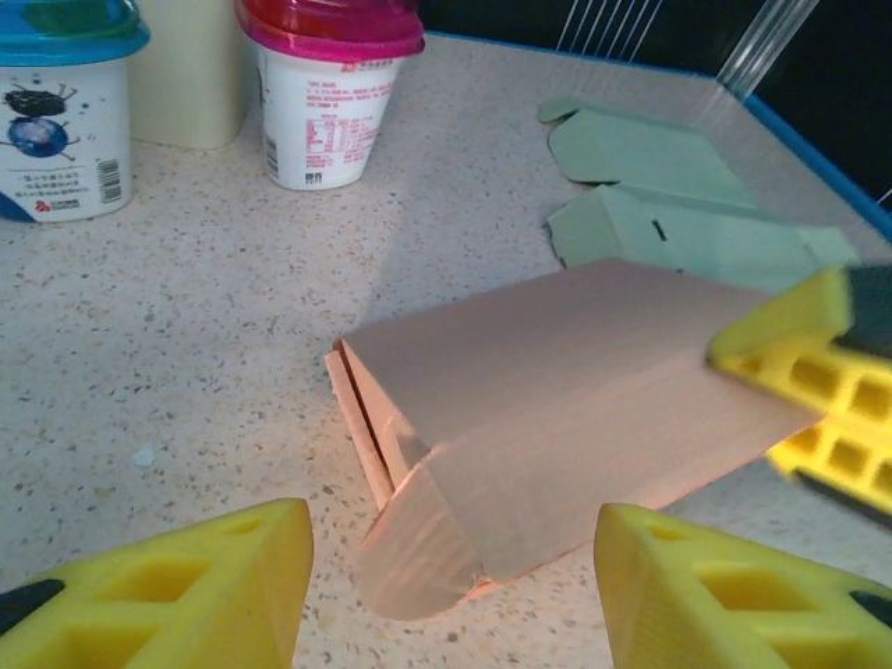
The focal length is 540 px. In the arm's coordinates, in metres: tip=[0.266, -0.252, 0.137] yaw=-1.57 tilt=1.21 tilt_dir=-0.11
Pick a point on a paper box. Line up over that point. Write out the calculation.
Paper box: pixel (519, 407)
Where the gripper would land: (394, 606)
Offset right in the image ≈ 0.024 m
Offset up in the image ≈ 0.045 m
Image right, in the arm's axes = (cos(yaw), sin(yaw)) = (cos(-1.57), sin(-1.57)) = (0.001, -1.000)
Image up, in the arm's axes = (-sin(yaw), cos(yaw)) = (1.000, 0.001)
Move = offset right · image right + offset up · image up = 0.024 · (0.001, -1.000) + 0.045 · (1.000, 0.001) = (0.045, -0.024) m
Goal = tip + move = (0.266, -0.252) + (0.045, -0.024) = (0.311, -0.276) m
Length of the move = √(0.045² + (-0.024)²) = 0.051 m
Lined up before moving (within 0.02 m)? 0.051 ≥ 0.02, so no
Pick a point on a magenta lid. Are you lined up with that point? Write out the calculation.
Magenta lid: pixel (339, 31)
Where the gripper would land: (394, 606)
Offset right in the image ≈ -0.053 m
Offset up in the image ≈ 0.243 m
Image right, in the arm's axes = (cos(yaw), sin(yaw)) = (cos(-1.57), sin(-1.57)) = (0.001, -1.000)
Image up, in the arm's axes = (-sin(yaw), cos(yaw)) = (1.000, 0.001)
Move = offset right · image right + offset up · image up = -0.053 · (0.001, -1.000) + 0.243 · (1.000, 0.001) = (0.243, 0.053) m
Goal = tip + move = (0.266, -0.252) + (0.243, 0.053) = (0.509, -0.199) m
Length of the move = √(0.243² + 0.053²) = 0.249 m
Lined up (within 0.02 m)? 0.249 ≥ 0.02, so no
